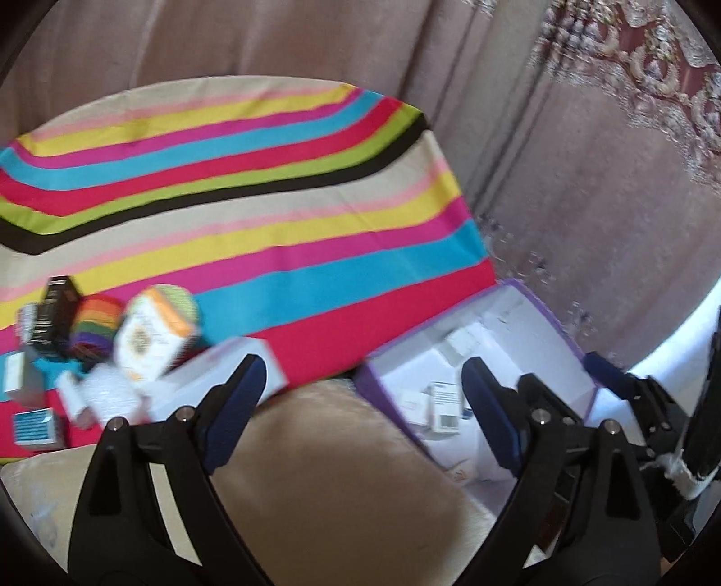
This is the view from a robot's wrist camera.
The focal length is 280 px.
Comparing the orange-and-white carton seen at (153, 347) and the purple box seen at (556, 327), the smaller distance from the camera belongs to the orange-and-white carton.
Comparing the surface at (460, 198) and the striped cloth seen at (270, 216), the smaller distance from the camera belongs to the striped cloth seen at (270, 216).
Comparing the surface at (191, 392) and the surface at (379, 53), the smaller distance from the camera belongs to the surface at (191, 392).
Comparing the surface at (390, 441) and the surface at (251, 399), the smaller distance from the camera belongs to the surface at (251, 399).
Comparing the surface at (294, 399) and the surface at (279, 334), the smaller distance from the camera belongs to the surface at (294, 399).
